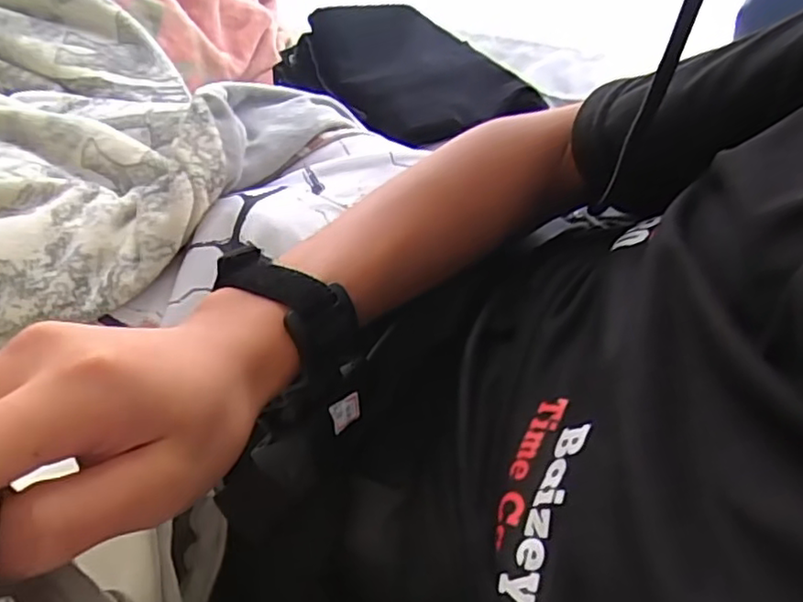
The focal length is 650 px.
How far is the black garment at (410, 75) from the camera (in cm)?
82.2
